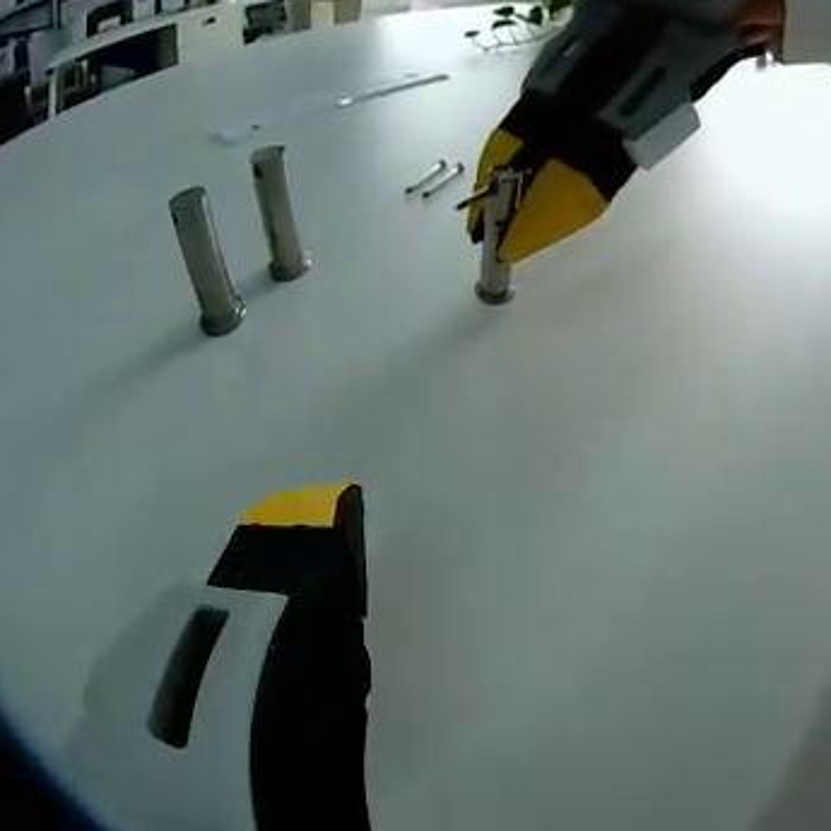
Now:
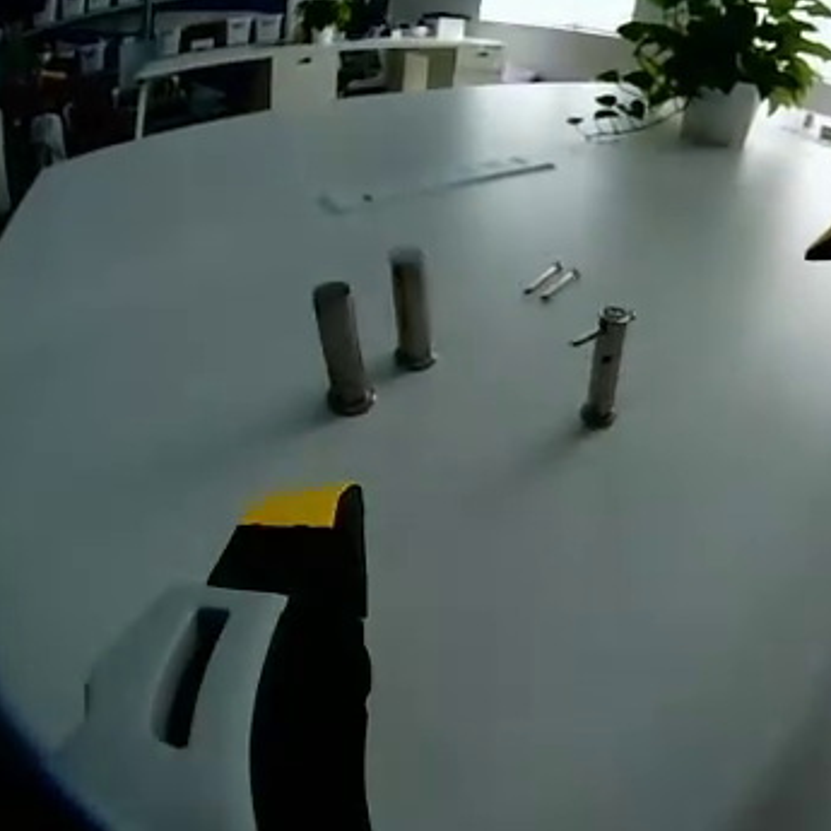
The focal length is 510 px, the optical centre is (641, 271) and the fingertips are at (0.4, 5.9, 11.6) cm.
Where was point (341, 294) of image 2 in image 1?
[195, 201]
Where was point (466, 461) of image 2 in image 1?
[339, 364]
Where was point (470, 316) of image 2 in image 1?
[350, 221]
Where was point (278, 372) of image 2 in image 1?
[155, 305]
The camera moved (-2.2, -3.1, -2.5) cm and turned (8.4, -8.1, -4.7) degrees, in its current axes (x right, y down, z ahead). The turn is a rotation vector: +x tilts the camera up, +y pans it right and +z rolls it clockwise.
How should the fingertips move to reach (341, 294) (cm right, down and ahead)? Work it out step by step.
In image 1: (195, 201)
Lens distortion: too large to triangulate
Depth by eye ~ 20.0 cm
Right of the camera ~ -13.4 cm
Down from the camera ~ 1.0 cm
From the fingertips = (right, down, depth) - fingertips = (-13.4, 1.0, 20.0) - (0.4, 5.9, 11.6) = (-13.8, -4.9, 8.4) cm
If I closed now, would that point be between the fingertips? no
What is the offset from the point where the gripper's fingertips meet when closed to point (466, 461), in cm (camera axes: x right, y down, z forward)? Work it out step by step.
In image 1: (339, 364)
Lens distortion: too large to triangulate
Depth by eye ~ 21.2 cm
Right of the camera ~ -8.0 cm
Down from the camera ~ 8.7 cm
From the fingertips = (right, down, depth) - fingertips = (-8.0, 8.7, 21.2) - (0.4, 5.9, 11.6) = (-8.4, 2.8, 9.6) cm
If I closed now, would that point be between the fingertips? no
